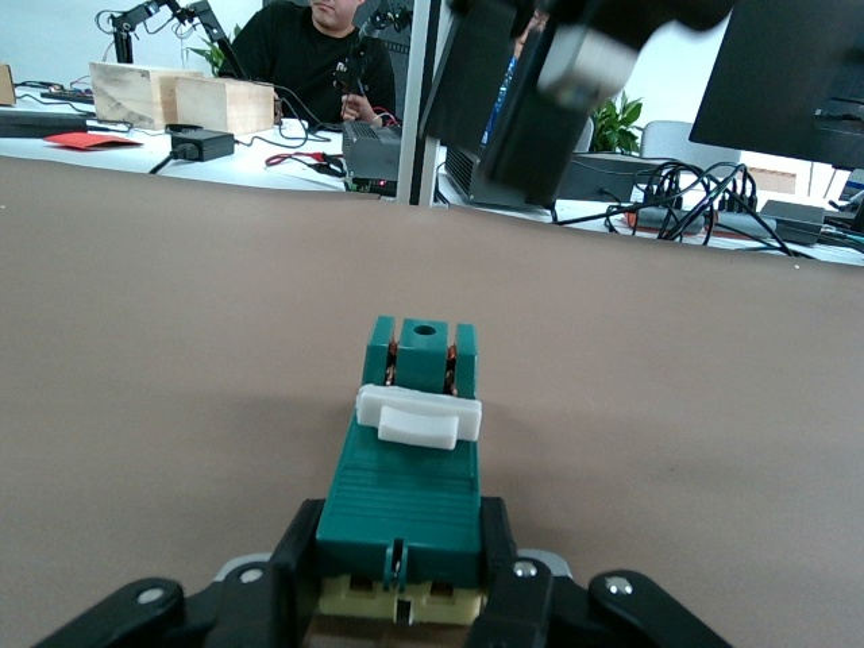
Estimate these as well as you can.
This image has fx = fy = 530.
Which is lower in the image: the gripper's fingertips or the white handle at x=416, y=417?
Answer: The gripper's fingertips.
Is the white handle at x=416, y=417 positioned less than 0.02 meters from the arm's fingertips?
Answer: No.
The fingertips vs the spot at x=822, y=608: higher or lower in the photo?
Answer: Higher.
